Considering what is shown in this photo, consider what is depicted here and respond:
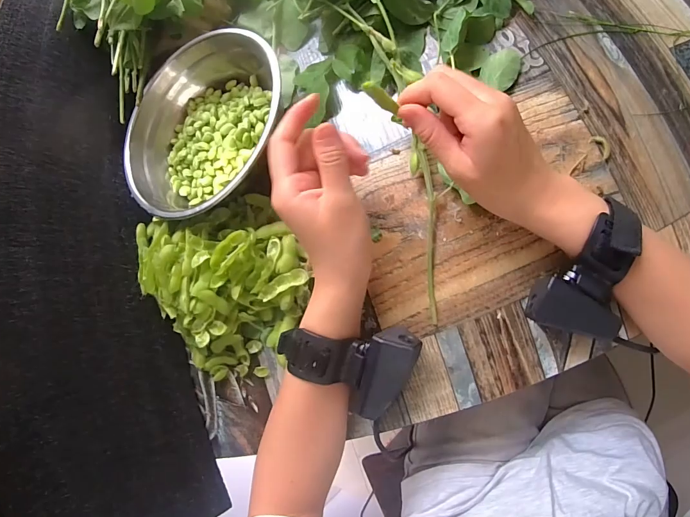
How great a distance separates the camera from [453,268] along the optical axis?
30.1cm

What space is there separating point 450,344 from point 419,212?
109 mm

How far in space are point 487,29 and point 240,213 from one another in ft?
0.943

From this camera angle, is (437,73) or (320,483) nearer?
(437,73)

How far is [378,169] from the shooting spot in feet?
1.085

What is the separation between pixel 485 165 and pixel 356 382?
0.174m

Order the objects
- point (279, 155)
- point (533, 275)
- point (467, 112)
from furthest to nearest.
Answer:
point (533, 275), point (279, 155), point (467, 112)

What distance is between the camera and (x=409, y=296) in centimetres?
31.1

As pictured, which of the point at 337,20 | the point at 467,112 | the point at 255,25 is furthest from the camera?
the point at 255,25

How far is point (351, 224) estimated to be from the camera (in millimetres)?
246

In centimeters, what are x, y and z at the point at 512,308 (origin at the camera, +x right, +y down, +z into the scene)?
(12.8, 4.0, 28.2)

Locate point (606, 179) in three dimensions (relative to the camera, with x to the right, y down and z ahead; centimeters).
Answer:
(21.1, -5.9, 26.2)

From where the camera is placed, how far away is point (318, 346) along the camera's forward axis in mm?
265

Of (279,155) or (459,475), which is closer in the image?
(279,155)

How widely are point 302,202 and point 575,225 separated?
0.172 metres

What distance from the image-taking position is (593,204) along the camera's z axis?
0.213 m

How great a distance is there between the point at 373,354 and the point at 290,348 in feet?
0.191

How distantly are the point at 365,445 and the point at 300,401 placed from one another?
2.847 ft

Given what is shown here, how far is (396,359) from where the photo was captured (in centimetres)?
26.2

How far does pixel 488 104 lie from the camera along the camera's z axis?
19.9 centimetres

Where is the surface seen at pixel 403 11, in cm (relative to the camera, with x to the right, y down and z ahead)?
(5.8, -22.9, 31.4)

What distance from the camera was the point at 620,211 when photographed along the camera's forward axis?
0.650 feet

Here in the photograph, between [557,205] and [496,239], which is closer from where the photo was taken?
[557,205]
